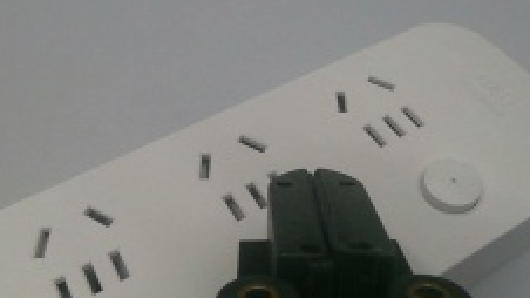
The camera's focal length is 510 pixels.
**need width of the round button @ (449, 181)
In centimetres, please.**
1.5 centimetres

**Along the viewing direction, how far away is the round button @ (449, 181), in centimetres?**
12.3 centimetres

